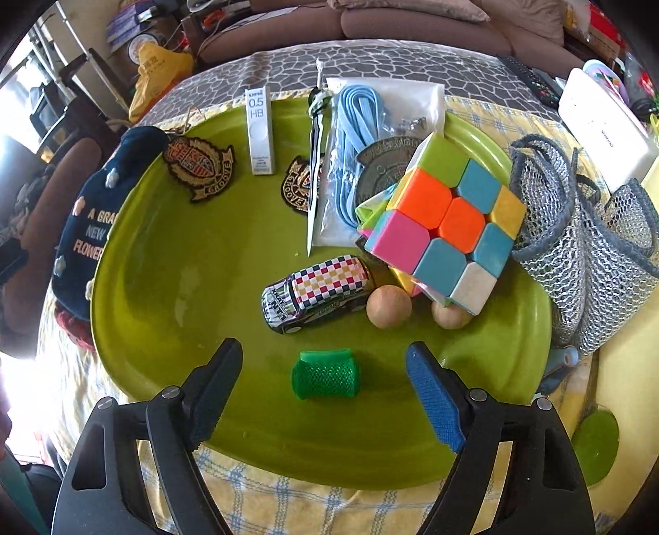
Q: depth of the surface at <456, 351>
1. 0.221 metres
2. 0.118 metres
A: 2.
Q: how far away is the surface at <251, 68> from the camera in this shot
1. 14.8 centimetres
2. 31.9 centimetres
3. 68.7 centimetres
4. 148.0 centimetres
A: 2.
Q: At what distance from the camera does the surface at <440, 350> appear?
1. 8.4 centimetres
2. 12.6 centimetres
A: 2.
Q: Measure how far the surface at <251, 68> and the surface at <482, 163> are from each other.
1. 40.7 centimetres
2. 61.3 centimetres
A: 1.
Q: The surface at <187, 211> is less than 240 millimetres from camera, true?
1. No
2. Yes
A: 2.
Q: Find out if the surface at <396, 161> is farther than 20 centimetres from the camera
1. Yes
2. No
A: 2.
